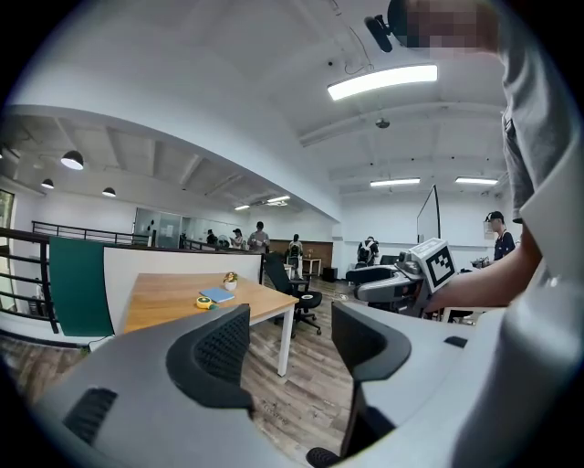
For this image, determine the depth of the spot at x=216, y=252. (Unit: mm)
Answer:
1480 millimeters
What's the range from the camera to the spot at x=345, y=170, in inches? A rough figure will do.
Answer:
149 inches
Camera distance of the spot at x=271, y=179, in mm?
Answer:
2170 millimeters
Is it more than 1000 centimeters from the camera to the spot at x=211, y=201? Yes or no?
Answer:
no
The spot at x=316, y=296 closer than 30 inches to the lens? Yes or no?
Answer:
no
